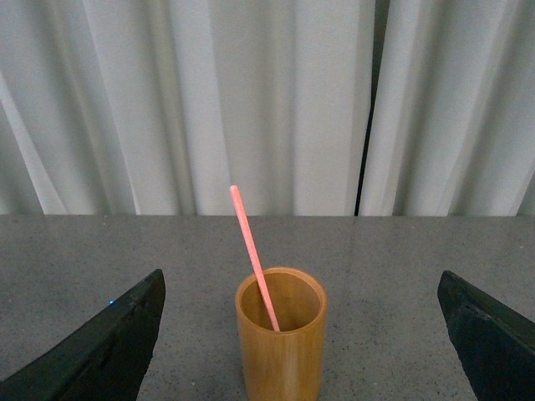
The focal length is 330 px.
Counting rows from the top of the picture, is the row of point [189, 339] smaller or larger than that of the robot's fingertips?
The row number is larger for point [189, 339].

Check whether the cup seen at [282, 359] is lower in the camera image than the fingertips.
Yes.

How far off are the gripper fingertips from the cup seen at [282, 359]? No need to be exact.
Around 21 centimetres, I'd say.

